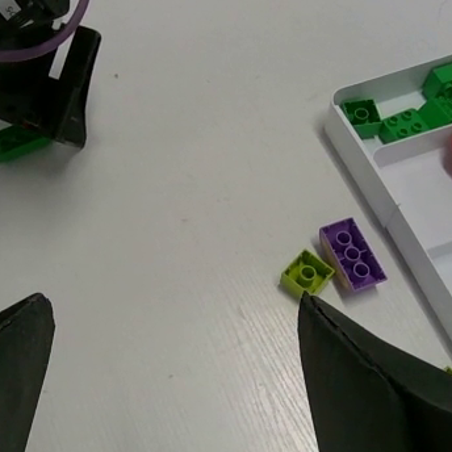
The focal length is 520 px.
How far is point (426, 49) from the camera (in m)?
0.565
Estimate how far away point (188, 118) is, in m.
0.535
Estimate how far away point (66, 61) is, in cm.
43.8
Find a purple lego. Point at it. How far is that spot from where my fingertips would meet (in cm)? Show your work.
Where the fingertips would meet: pixel (174, 306), depth ≈ 14.9 cm
Purple lego: pixel (348, 254), depth ≈ 44.5 cm
Ahead = object depth - fingertip depth = 44.5 - 14.9 = 29.6 cm
Right of the fingertips ≈ 13.8 cm
Down from the fingertips ≈ -1.2 cm
Distance = √(ahead² + right² + down²) = √(29.6² + 13.8² + (-1.2)²) = 32.7 cm
